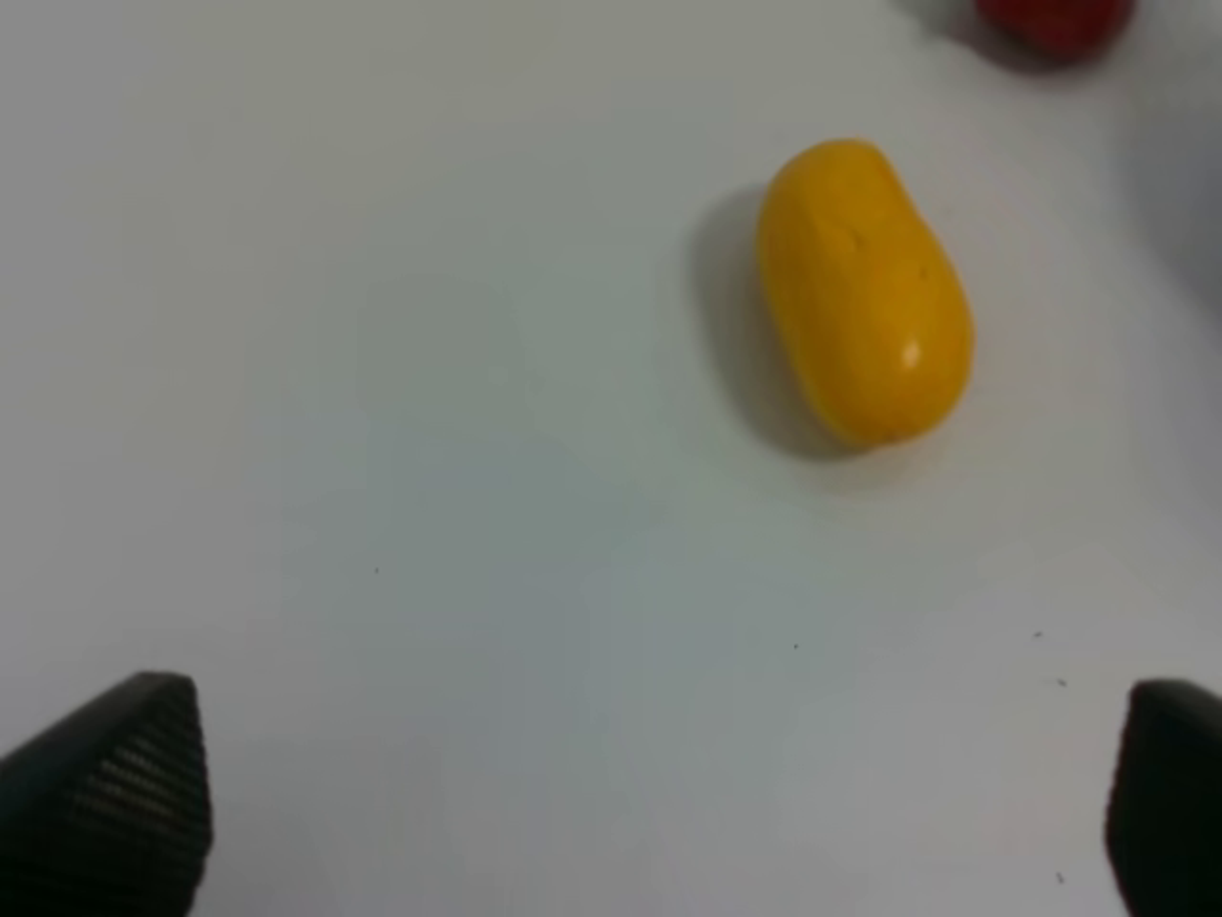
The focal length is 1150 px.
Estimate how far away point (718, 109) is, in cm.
47.0
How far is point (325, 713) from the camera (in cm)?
34.5
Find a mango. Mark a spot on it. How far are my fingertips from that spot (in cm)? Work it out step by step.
Where the fingertips would meet: pixel (653, 747), depth ≈ 12.4 cm
Mango: pixel (863, 291), depth ≈ 35.9 cm
Ahead = object depth − fingertip depth = 35.9 − 12.4 = 23.5 cm
Right of the fingertips ≈ 7.2 cm
Down from the fingertips ≈ -8.4 cm
Straight-line distance = √(ahead² + right² + down²) = √(23.5² + 7.2² + (-8.4)²) = 26.0 cm
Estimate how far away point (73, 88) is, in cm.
46.2
